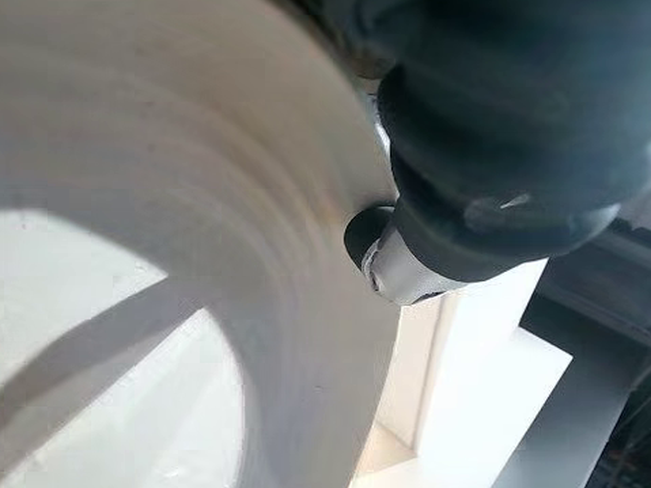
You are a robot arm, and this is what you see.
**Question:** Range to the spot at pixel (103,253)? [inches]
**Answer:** The spot at pixel (103,253) has a depth from the camera of 4.1in.

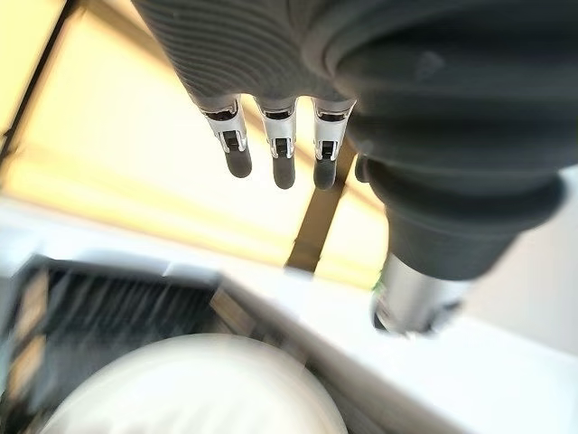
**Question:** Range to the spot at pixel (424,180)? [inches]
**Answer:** The spot at pixel (424,180) has a depth from the camera of 2.8in.

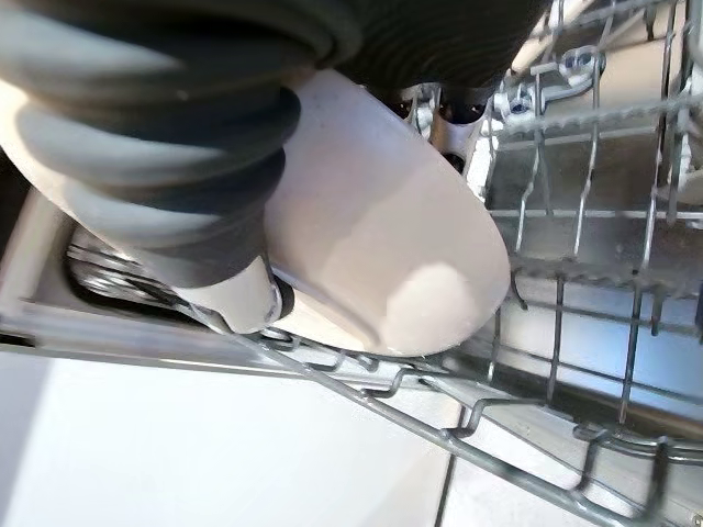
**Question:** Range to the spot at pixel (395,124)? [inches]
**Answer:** The spot at pixel (395,124) has a depth from the camera of 3.2in.

